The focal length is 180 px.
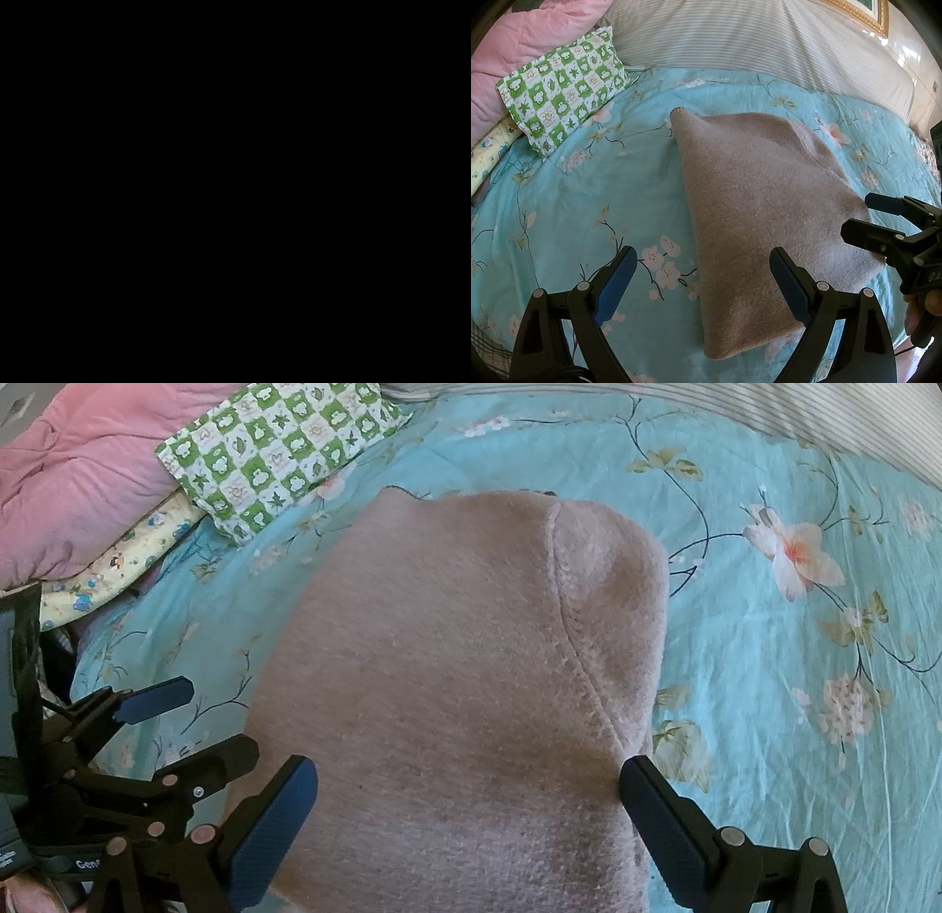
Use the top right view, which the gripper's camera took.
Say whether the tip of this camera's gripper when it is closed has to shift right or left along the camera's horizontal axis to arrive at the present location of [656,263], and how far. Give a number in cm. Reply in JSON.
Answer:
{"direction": "left", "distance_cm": 5.0}

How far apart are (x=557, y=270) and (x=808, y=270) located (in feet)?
0.888

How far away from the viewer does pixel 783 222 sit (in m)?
0.143

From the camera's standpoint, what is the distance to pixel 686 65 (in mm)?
458

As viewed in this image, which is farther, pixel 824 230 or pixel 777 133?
pixel 777 133

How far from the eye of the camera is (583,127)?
0.327 m

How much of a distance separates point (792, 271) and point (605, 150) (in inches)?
12.77

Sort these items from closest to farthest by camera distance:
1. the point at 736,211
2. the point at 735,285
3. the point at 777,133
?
1. the point at 735,285
2. the point at 736,211
3. the point at 777,133

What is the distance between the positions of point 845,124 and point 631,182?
0.561 metres

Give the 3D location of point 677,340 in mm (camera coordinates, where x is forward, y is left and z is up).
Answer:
(135, 25, -135)

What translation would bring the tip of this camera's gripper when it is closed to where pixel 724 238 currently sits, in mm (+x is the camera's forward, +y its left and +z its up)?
(10, -17, 3)

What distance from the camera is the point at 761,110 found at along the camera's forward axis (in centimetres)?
35.8

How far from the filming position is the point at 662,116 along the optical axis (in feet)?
1.096

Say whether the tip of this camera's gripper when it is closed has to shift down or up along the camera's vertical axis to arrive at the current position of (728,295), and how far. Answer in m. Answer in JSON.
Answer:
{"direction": "down", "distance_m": 0.040}

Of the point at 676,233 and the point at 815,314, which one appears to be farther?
the point at 676,233

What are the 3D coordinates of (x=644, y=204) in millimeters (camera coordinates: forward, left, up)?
(223, 74, -8)

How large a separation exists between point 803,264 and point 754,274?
0.043 m

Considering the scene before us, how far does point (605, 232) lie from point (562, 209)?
0.093 meters

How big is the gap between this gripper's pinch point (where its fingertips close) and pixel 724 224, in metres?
0.026

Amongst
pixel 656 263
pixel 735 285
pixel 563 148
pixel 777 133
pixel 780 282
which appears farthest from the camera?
pixel 563 148

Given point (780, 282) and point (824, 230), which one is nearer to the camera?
point (780, 282)

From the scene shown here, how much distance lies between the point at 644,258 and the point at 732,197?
116mm

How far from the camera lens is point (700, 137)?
0.672 ft

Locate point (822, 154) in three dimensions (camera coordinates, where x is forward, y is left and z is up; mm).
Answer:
(213, -168, 61)

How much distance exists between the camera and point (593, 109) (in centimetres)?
34.1

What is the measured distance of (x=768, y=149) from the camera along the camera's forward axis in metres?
0.203

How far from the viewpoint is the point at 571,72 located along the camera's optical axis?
0.249m
